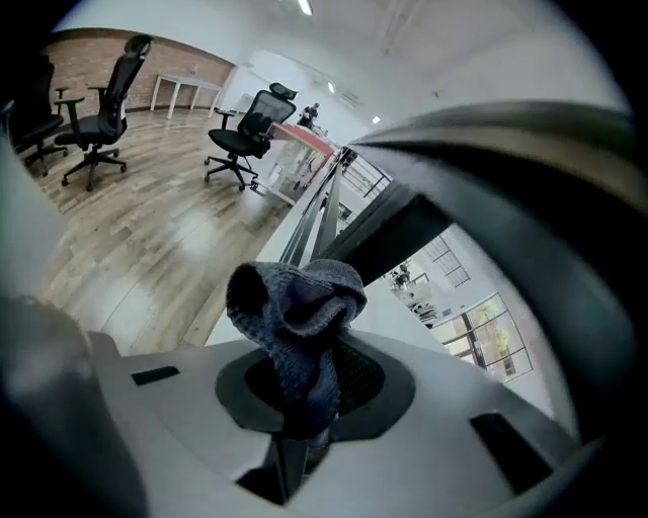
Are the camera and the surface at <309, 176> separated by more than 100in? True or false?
False
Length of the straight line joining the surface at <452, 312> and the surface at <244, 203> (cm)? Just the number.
810.9
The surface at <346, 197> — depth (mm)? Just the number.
4004
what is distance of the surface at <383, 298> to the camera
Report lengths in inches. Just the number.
78.9
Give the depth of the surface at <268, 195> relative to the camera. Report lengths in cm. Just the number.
168.3
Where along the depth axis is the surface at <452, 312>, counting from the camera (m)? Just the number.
5.299
